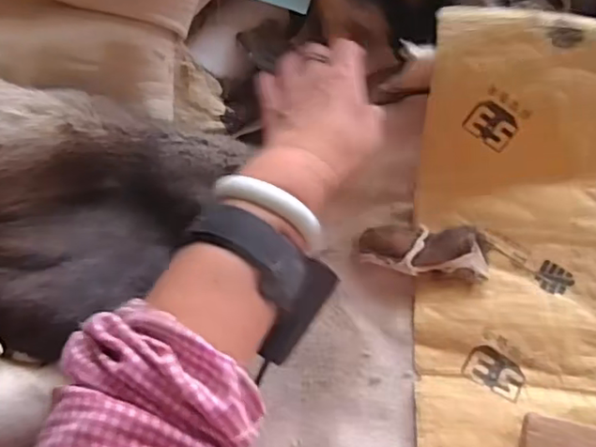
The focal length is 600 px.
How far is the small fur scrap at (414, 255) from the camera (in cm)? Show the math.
Edges: (356, 244), (486, 254)
Physical span ~ 10.0 cm
Span in the image = sqrt((486 - 356)**2 + (254 - 244)**2) = 130 px
Distance from the camera = focal length * physical span / span in the image = 600 * 10.0 / 130 = 46.2 cm
